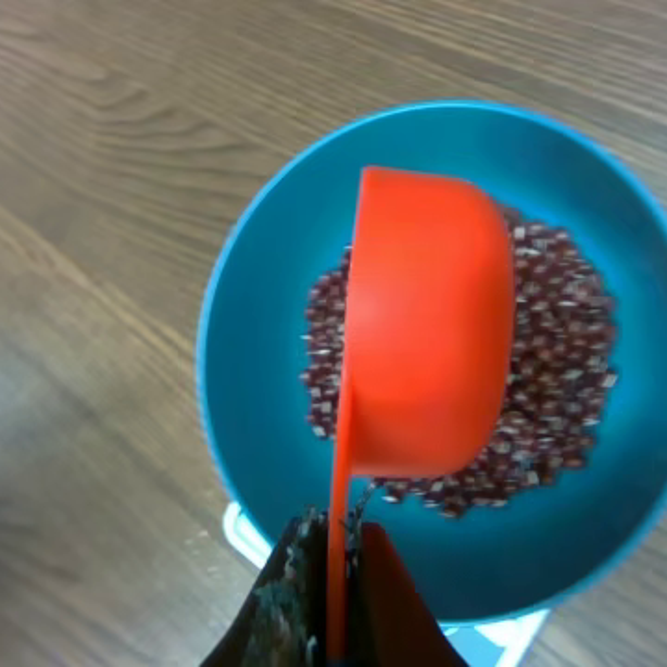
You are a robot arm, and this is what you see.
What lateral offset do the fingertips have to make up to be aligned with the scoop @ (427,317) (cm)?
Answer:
1.2 centimetres right.
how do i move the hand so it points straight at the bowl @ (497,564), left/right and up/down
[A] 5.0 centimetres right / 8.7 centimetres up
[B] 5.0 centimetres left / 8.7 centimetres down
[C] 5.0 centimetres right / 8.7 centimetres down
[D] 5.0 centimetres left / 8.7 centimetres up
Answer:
C
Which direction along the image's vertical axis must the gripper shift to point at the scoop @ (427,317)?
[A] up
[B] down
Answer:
A
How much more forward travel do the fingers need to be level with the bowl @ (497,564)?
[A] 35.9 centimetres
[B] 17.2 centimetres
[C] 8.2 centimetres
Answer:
C
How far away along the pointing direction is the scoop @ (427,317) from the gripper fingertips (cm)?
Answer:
1.7 centimetres.
